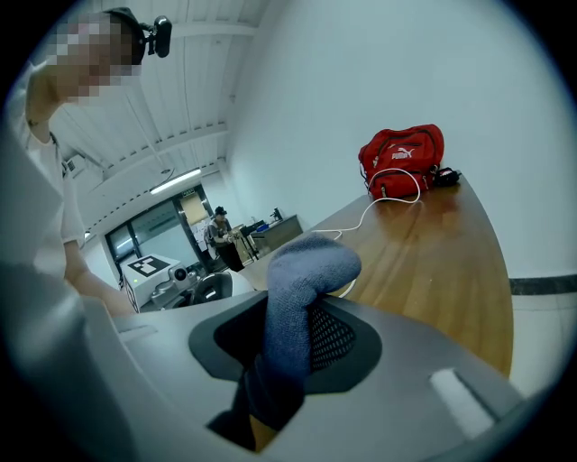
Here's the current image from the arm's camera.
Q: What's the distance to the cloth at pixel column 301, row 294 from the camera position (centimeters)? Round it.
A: 8 centimeters or so.
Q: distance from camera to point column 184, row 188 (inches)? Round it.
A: Depth: 129 inches.
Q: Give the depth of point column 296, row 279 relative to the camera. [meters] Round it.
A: Roughly 0.08 meters.
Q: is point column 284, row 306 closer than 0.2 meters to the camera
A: Yes
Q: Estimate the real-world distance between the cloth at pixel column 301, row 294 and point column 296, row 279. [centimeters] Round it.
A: approx 1 centimeter
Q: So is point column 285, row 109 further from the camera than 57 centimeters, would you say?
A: Yes
